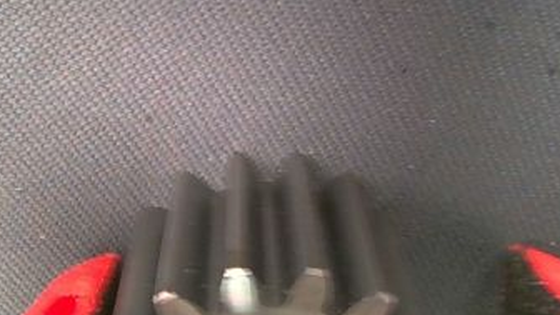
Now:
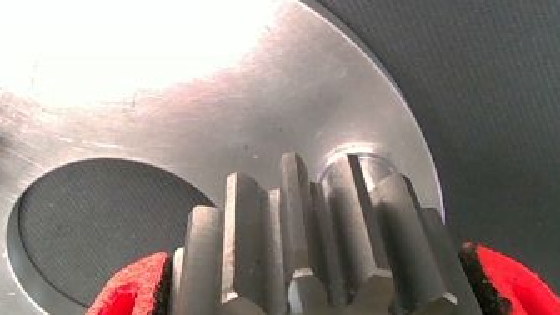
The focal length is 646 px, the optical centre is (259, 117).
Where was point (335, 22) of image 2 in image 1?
moved
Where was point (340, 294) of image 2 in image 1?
on the gripper
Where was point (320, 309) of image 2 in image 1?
moved
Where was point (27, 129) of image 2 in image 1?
out of view
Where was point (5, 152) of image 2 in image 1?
out of view
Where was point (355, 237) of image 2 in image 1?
on the gripper
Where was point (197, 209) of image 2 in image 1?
on the gripper
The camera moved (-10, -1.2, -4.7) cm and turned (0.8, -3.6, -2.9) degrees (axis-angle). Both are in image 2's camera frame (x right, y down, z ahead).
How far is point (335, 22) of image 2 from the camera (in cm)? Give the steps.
Match in image 1: it moved, so can't triangulate
Depth by eye: about 11.6 cm
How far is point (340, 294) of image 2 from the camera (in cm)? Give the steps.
Match in image 1: it moves with the camera, so can't triangulate
Depth by eye: about 7.5 cm
